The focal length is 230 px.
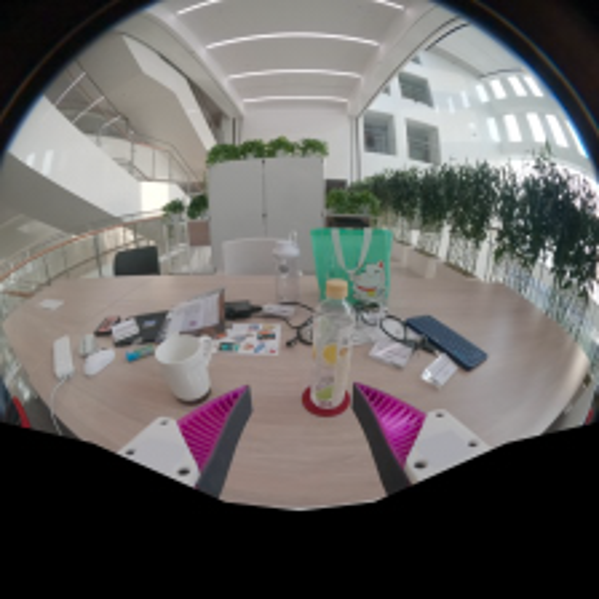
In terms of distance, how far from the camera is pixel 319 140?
2.68 m

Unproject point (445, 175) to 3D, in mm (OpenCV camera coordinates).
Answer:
(2100, -1781, 2522)

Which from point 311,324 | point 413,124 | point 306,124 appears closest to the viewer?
point 311,324

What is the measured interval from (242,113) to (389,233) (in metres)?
8.86

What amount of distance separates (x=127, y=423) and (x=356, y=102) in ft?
28.84

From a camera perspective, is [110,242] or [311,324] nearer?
[311,324]

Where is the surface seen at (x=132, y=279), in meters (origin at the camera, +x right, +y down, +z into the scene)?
(-0.985, -0.112, 1.113)

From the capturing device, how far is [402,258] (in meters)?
3.99

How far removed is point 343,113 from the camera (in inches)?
247.19

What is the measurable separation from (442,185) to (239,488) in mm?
3771

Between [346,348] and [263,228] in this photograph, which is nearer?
[346,348]

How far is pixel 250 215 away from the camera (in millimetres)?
2915

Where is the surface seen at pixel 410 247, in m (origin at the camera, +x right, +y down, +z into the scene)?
(1.961, -0.906, 3.755)

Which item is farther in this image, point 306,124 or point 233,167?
point 306,124

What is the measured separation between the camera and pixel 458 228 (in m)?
2.53

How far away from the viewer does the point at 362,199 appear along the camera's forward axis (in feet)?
9.44

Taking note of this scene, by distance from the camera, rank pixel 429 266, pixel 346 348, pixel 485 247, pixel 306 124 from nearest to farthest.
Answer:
1. pixel 346 348
2. pixel 485 247
3. pixel 429 266
4. pixel 306 124

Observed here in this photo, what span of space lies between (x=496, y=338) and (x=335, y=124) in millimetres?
8656

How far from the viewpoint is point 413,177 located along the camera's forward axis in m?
3.43

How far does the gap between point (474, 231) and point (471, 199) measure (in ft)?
1.33

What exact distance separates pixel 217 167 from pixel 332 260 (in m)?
2.80

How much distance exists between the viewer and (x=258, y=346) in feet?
1.85

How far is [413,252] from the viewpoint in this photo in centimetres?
358.1
